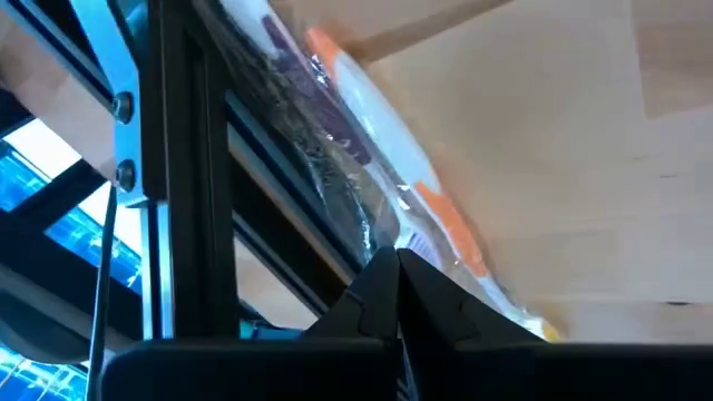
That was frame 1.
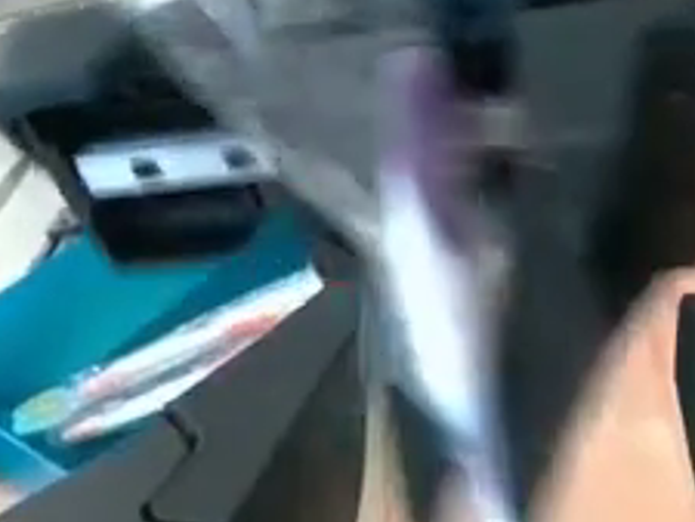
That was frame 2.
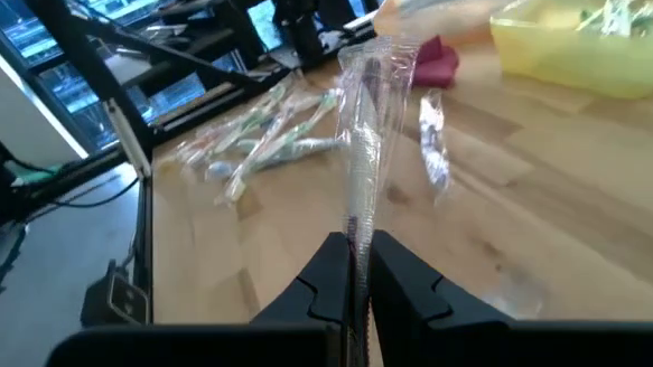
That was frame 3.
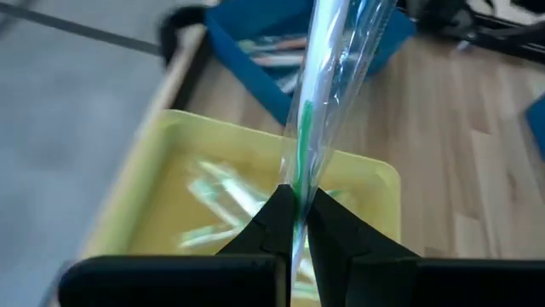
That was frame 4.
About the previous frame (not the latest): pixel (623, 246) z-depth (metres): 0.23
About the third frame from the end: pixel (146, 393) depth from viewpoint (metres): 0.54
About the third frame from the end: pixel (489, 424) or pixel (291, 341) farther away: pixel (489, 424)
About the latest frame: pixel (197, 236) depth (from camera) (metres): 0.28
